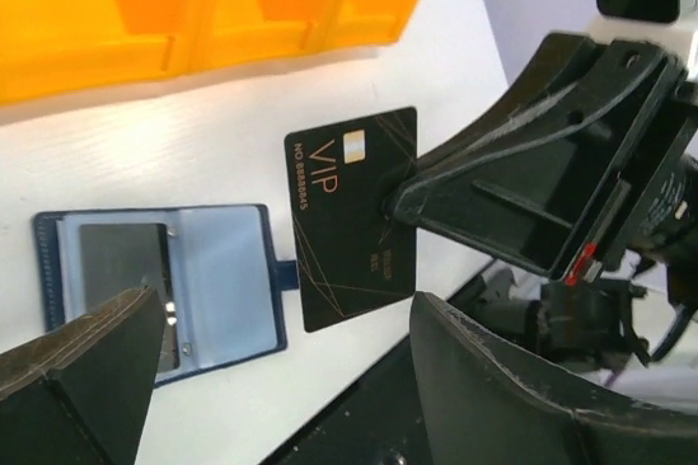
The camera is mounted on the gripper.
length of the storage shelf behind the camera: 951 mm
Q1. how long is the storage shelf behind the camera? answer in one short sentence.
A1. the storage shelf behind the camera is 951 mm long.

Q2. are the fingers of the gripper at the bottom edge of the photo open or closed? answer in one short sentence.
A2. the gripper at the bottom edge is open, with a wide gap between its fingers.

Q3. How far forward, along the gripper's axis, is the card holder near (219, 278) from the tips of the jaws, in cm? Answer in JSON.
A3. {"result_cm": 11.7}

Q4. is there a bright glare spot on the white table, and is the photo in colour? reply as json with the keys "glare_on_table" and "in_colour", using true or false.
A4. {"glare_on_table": true, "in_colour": true}

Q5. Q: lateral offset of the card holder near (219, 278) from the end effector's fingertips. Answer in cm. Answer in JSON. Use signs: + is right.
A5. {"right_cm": -4.8}

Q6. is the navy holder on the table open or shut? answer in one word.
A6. open

